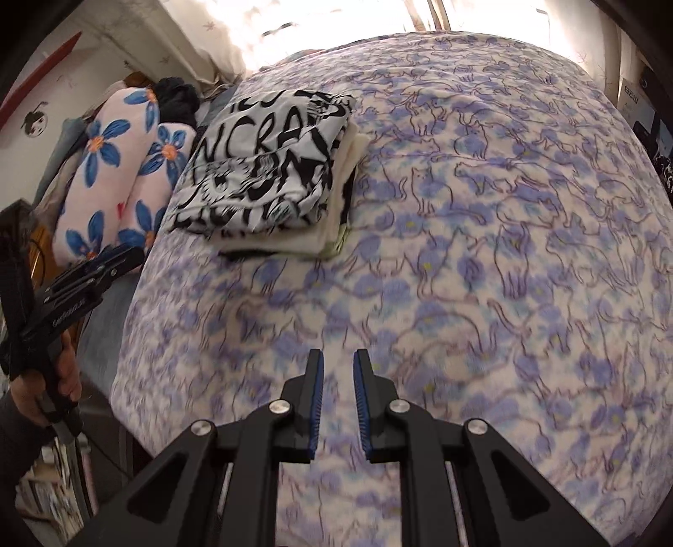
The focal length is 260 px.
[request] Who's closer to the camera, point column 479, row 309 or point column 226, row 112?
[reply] point column 479, row 309
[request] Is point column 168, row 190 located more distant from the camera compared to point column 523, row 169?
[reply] yes
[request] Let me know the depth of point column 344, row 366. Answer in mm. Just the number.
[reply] 352
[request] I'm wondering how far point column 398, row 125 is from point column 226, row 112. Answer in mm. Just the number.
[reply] 354
